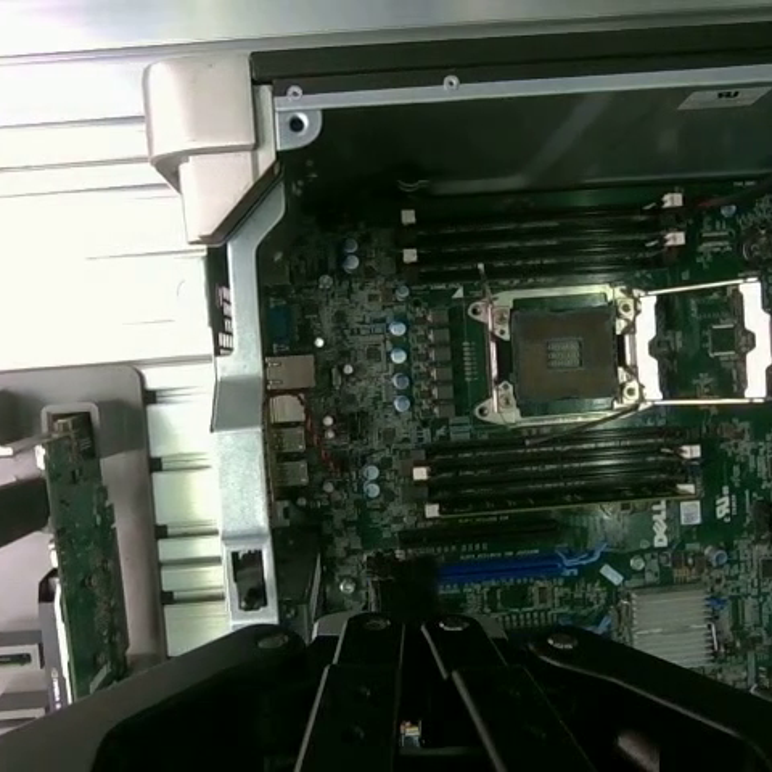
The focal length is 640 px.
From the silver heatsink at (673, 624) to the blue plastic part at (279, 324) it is 277 millimetres.
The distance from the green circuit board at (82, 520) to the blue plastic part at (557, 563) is 251 millimetres.
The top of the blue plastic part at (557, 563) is 29 millimetres above the tabletop.
